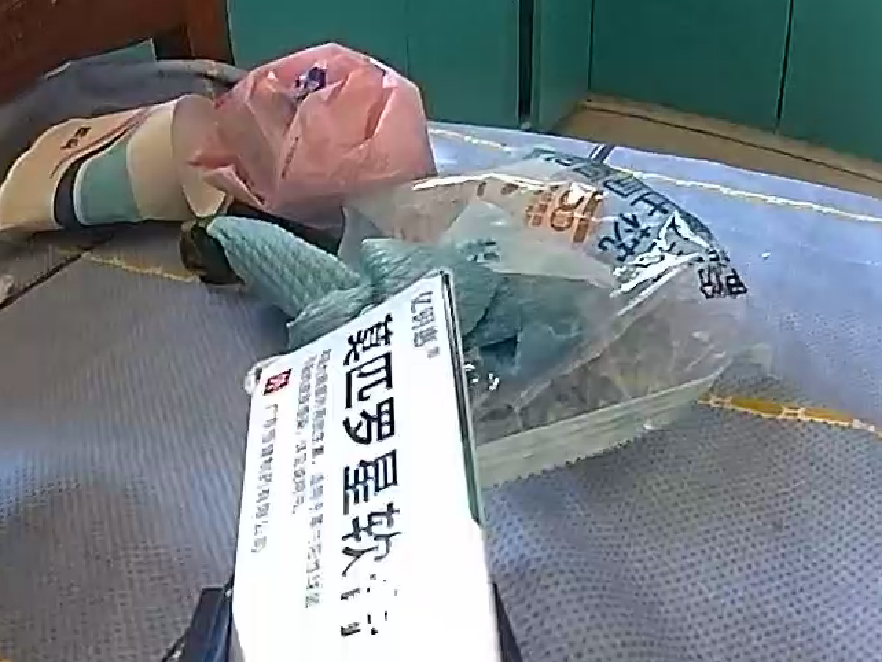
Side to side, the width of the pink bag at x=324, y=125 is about 8.1 centimeters.
